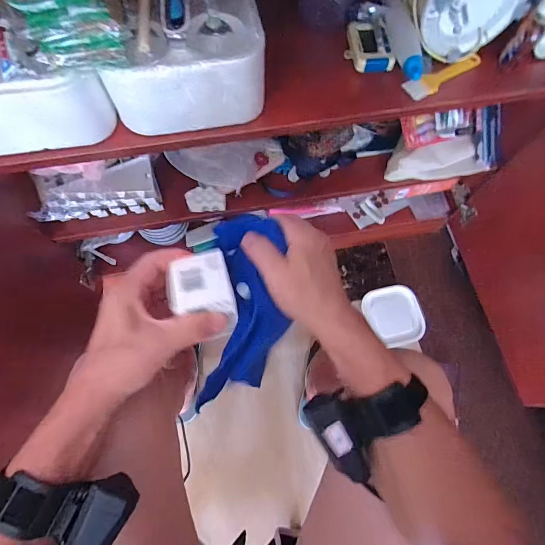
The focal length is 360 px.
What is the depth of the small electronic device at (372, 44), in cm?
51.3
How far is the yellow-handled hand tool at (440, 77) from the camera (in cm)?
51.0
